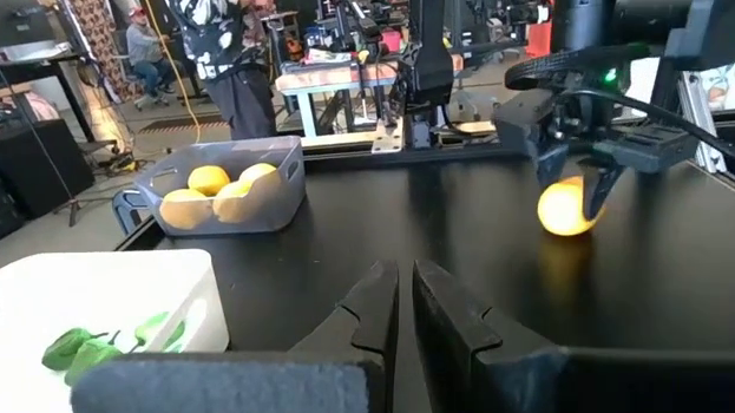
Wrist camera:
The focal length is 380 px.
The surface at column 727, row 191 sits 43.3 cm from the camera.
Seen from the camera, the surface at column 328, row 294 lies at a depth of 36.8 cm.
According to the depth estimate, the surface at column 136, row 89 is 431.4 cm from the camera.
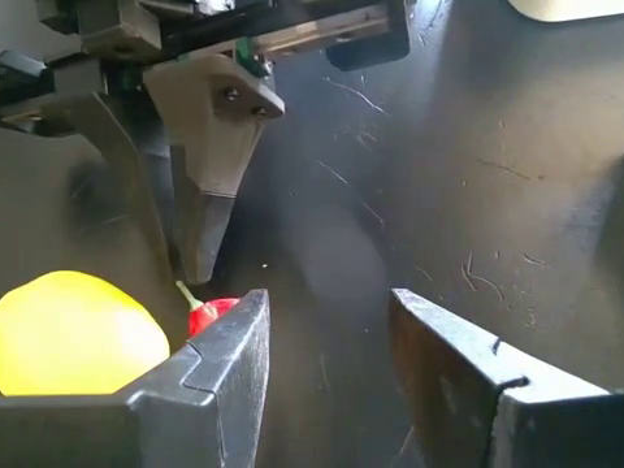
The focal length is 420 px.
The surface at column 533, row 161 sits 23.6 cm from the camera.
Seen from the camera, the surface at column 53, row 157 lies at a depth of 22.2 cm.
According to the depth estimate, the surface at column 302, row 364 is 17.2 cm from the camera.
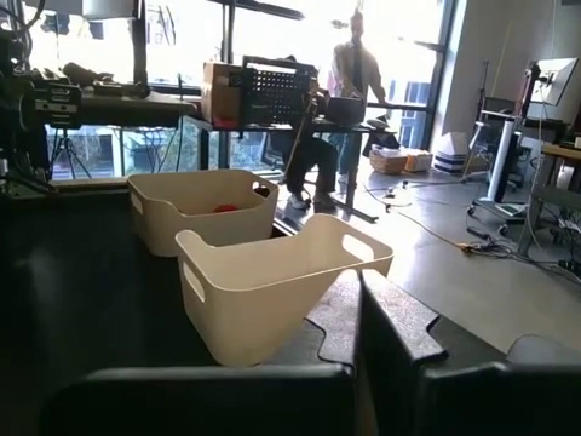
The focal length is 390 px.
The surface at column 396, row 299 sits 8.2 cm from the camera.
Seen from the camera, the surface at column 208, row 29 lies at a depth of 338.1 cm.
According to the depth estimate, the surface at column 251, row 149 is 379.2 cm from the camera.
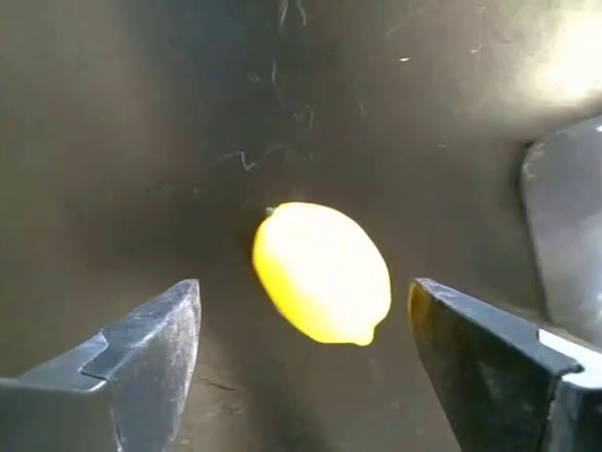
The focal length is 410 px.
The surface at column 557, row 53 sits 24.8 cm from the camera.
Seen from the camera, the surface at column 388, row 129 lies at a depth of 21.6 cm.
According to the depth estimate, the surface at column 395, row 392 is 23.0 cm from the camera.
